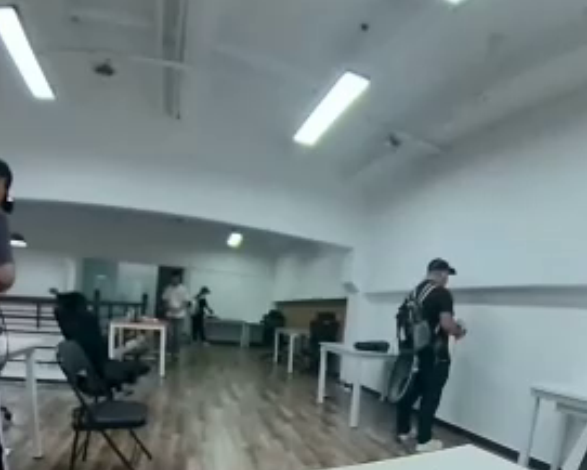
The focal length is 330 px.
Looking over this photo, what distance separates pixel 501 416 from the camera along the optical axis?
207.7 centimetres

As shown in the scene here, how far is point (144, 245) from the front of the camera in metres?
5.634

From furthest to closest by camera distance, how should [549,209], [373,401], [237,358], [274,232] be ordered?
1. [237,358]
2. [274,232]
3. [373,401]
4. [549,209]

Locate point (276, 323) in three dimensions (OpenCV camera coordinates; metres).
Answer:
(-0.351, 1.579, 5.922)

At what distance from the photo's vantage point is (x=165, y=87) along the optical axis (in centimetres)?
382.9

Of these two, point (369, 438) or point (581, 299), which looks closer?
point (581, 299)

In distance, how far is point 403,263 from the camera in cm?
380.9

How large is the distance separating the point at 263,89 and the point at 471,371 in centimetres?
362.2

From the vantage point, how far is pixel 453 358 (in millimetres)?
2789

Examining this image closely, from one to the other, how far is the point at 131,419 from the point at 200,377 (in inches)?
116.55

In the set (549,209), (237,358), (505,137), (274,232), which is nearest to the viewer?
(549,209)

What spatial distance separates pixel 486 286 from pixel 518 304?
0.359 metres

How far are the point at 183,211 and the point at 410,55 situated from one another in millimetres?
2978

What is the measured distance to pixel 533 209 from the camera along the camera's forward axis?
7.567 ft

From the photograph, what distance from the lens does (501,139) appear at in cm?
280.4

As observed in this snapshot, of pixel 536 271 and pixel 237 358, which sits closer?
pixel 536 271

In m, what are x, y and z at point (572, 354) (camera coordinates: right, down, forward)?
(1.982, 0.715, 1.693)

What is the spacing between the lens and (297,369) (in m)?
5.497

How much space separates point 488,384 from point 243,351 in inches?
180.25

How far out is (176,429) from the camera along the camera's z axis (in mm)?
2340

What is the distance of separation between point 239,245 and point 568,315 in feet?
17.149

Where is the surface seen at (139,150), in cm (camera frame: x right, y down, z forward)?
(-187.3, -109.3, 421.5)
